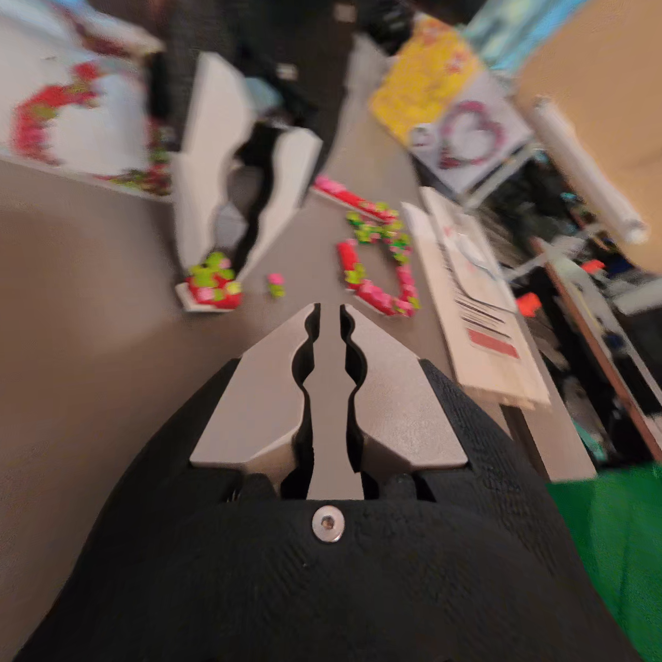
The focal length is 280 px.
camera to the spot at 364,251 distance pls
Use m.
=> ~0.298 metres
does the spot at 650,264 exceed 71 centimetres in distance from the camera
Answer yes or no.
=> no
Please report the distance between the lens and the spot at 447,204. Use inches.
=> ~19.7 inches
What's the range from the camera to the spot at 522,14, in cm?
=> ~464.8 centimetres
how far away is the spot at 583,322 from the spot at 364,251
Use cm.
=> ~144.2 centimetres
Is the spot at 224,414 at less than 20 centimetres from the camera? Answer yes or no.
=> yes
